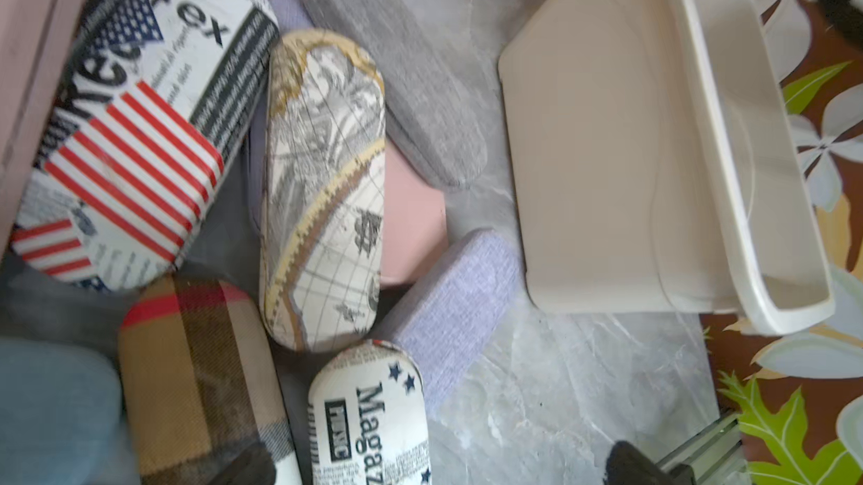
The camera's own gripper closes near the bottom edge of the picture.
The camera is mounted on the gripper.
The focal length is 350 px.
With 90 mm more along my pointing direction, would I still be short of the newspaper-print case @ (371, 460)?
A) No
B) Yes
A)
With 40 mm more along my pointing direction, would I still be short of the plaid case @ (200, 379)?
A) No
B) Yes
B)
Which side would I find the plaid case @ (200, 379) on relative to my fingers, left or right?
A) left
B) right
A)
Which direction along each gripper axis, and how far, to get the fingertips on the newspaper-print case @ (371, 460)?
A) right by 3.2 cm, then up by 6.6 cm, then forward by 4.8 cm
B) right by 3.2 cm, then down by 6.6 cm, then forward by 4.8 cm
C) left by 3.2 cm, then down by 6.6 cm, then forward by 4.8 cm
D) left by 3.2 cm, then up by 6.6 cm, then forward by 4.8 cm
C)
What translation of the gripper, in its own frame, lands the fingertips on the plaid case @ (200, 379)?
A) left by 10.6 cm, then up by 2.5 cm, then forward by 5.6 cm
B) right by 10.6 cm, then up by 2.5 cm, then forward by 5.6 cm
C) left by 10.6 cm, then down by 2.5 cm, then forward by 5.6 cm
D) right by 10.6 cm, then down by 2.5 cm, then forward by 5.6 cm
C)
